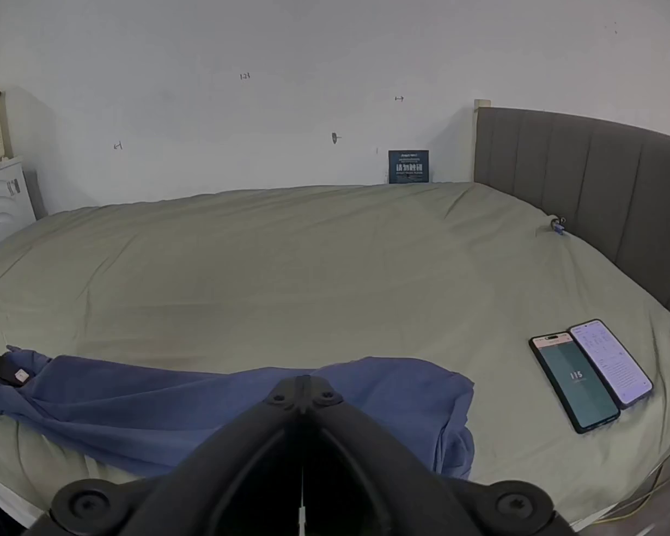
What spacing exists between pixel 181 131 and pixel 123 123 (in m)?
0.30

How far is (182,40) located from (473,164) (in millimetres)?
1350

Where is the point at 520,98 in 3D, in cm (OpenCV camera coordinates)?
(86.0, -73.7, 110.4)

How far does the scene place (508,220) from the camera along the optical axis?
27.68 inches

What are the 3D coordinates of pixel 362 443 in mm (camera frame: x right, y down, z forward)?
(8, 45, 72)

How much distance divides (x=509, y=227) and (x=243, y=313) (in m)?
0.62

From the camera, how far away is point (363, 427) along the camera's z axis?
78mm

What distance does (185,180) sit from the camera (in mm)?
1197

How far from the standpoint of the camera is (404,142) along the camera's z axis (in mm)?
1193

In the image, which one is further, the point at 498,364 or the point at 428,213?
the point at 428,213

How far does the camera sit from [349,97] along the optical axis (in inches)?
43.10

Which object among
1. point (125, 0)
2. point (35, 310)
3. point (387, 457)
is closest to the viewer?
point (387, 457)

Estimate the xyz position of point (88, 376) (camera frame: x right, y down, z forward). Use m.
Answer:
(-0.315, 0.148, 0.301)

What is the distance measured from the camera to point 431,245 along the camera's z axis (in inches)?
25.19

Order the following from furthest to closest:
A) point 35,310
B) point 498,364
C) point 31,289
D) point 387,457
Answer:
point 31,289 → point 35,310 → point 498,364 → point 387,457

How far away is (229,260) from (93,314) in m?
0.30

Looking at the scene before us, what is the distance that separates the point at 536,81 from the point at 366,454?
162.6cm

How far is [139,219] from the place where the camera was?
89.5cm

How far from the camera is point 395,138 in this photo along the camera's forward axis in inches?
46.51

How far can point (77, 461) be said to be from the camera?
0.21m

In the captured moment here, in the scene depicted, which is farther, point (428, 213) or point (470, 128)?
point (470, 128)

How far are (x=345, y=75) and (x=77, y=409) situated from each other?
4.162 ft
